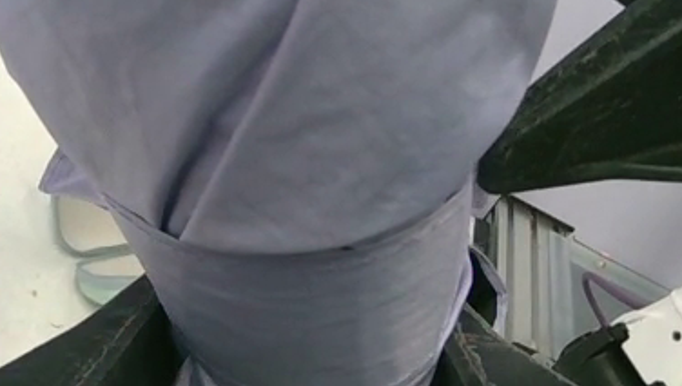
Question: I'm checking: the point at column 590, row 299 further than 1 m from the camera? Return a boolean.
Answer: false

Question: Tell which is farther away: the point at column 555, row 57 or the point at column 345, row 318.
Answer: point at column 555, row 57

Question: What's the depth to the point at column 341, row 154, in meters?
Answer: 0.075

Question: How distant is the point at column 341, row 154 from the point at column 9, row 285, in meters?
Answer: 0.522

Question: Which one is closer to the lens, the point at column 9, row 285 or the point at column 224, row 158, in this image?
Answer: point at column 224, row 158

